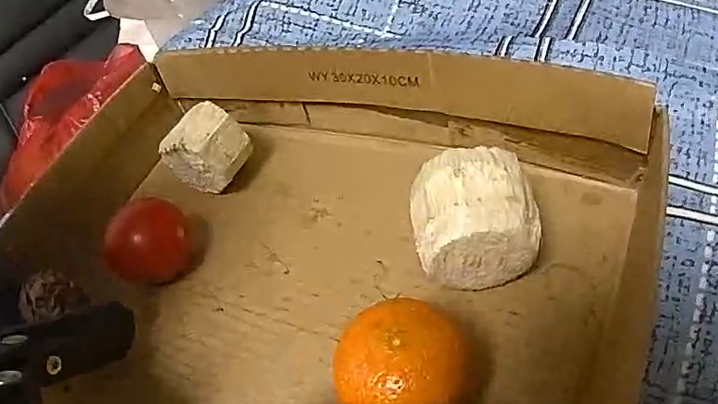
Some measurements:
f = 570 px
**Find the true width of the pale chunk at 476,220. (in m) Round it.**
0.03 m, roughly.

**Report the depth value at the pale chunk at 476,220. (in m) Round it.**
Looks like 0.14 m.

